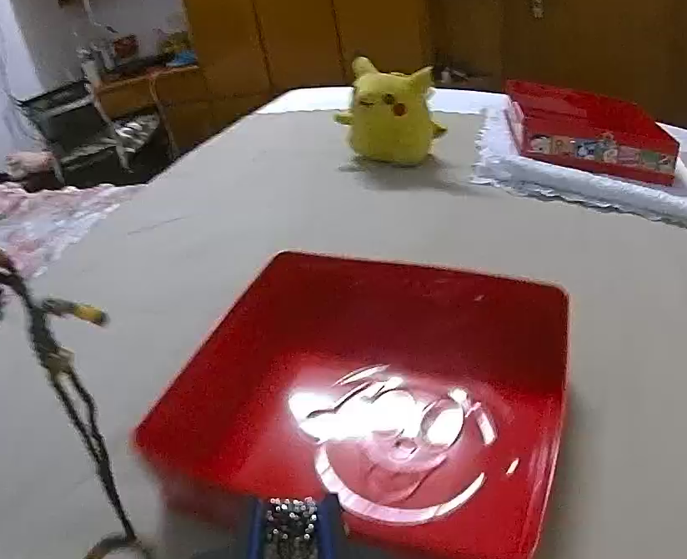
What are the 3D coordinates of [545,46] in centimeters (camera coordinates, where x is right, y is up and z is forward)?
(103.1, 122.8, 228.4)

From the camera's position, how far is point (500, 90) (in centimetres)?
223.2

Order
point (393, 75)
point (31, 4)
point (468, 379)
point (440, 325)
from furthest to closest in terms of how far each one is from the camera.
1. point (31, 4)
2. point (393, 75)
3. point (440, 325)
4. point (468, 379)

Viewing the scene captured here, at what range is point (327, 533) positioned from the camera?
101 mm

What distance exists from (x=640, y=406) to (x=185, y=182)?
2.380 feet

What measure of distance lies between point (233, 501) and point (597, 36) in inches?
106.48

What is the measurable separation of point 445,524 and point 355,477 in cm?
7.1

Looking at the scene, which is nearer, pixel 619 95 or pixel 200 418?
pixel 200 418

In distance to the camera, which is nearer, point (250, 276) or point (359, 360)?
point (359, 360)

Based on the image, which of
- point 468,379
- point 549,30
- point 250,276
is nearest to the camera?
point 468,379

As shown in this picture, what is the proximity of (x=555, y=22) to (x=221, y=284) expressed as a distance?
2442 mm

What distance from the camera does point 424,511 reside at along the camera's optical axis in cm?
30.1

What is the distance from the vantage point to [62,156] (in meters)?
2.40

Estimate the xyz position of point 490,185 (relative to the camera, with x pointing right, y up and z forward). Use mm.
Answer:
(201, 134, 679)

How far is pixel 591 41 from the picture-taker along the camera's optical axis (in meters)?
2.18

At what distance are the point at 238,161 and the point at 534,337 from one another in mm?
623

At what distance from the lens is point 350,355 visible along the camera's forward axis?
16.90 inches

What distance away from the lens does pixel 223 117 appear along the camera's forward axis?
249.5 cm

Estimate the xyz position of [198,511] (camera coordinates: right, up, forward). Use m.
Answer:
(-0.094, -0.149, 0.299)

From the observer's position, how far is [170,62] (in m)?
2.60

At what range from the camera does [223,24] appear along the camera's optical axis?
85.59 inches

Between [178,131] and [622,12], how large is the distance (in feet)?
7.86

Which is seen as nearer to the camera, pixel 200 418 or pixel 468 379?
pixel 200 418
